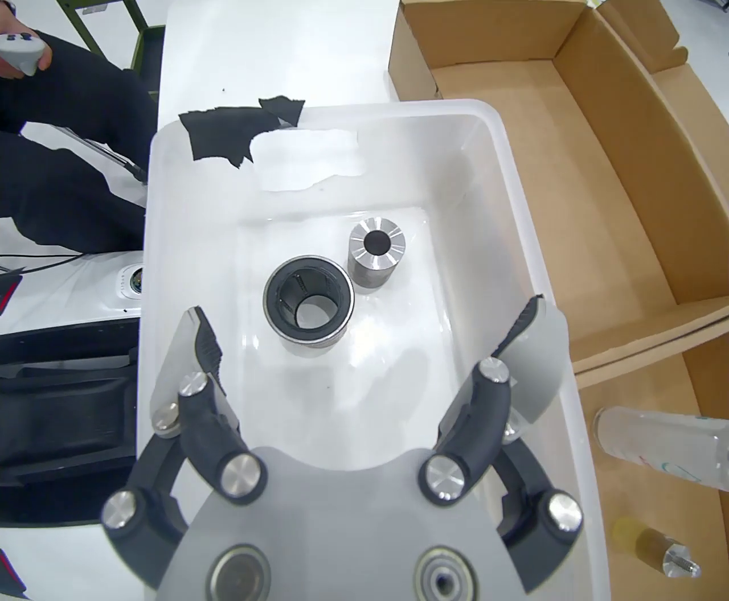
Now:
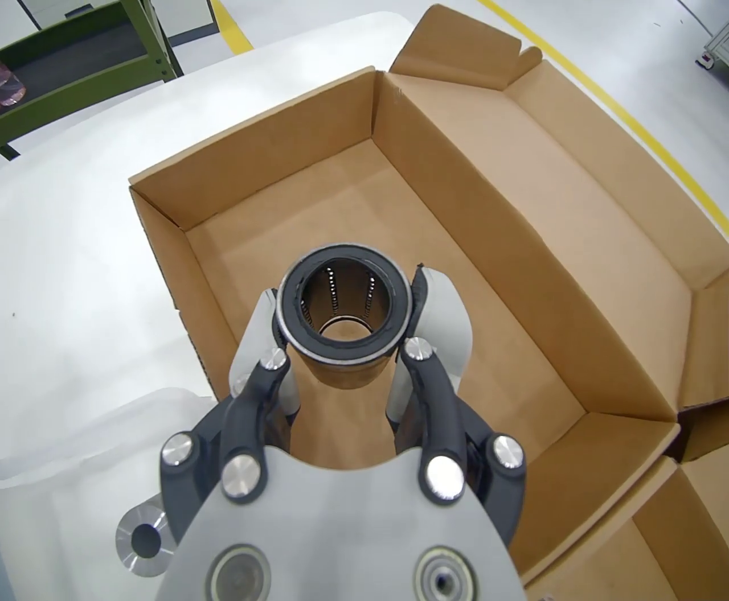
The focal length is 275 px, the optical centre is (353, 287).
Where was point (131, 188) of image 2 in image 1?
[402, 7]
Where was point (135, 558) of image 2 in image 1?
[364, 251]
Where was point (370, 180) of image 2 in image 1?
[546, 89]
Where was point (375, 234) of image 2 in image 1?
[545, 126]
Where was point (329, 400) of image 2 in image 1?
hidden
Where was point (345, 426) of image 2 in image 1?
hidden
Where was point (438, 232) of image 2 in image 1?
[593, 143]
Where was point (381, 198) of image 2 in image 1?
[553, 104]
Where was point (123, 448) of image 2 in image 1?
[317, 209]
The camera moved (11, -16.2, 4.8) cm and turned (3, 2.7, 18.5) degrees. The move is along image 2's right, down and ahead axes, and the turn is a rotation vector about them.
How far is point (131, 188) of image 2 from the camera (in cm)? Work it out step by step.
In image 1: (402, 7)
Lens distortion: too large to triangulate
Depth ≈ 18.5 cm
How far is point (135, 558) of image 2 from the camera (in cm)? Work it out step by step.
In image 1: (364, 251)
Lens distortion: too large to triangulate
Depth ≈ 13.2 cm
